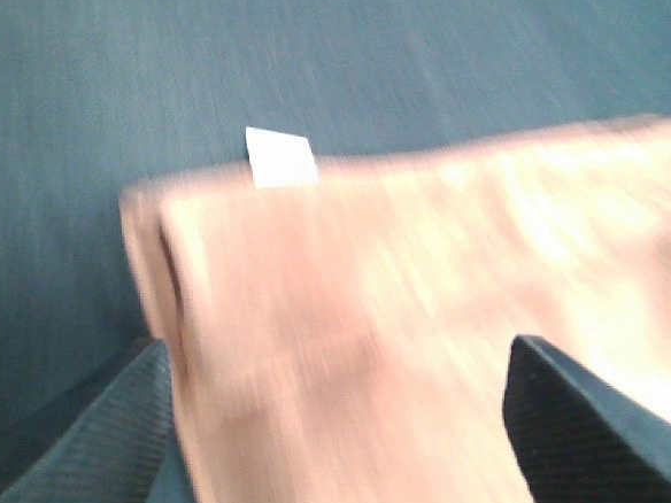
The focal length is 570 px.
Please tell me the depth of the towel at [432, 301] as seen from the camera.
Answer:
~22.2 cm
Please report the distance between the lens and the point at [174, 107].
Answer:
~20.6 cm
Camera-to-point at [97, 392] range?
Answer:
~9.3 cm
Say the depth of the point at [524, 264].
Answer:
~25.2 cm
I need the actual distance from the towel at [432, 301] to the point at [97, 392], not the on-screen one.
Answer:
~15.0 cm
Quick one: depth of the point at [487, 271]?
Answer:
~24.1 cm
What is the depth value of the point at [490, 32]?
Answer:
~31.4 cm
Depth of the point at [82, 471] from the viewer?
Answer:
~8.2 cm
